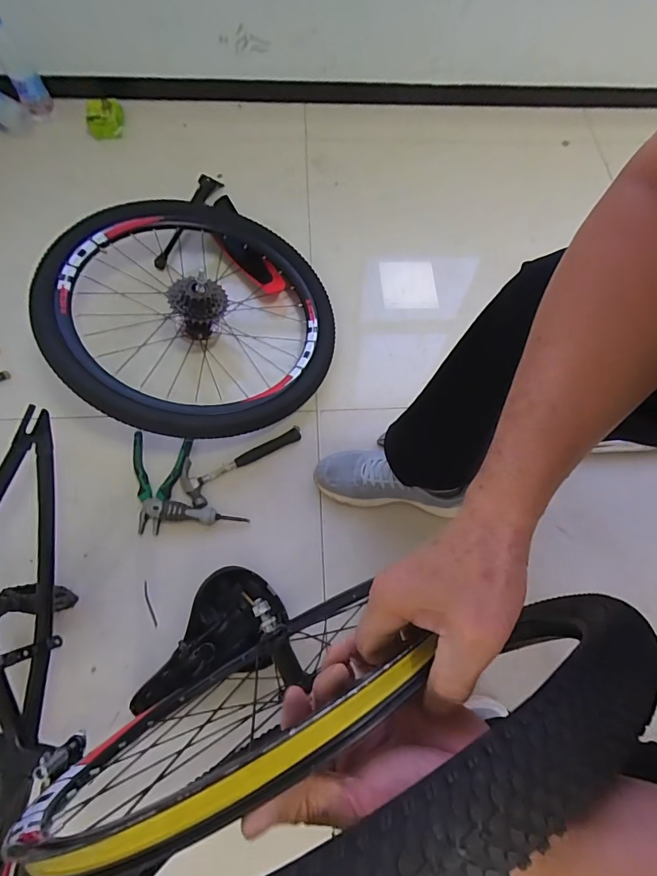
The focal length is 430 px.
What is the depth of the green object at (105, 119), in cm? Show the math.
Opposite edges: (105, 98), (105, 140)
Actual span ≈ 9.5 cm
Apparent span = 140 − 98 = 42 px
Distance = focal length × actual span / apparent span = 430 × 9.5 / 42 = 97.3 cm
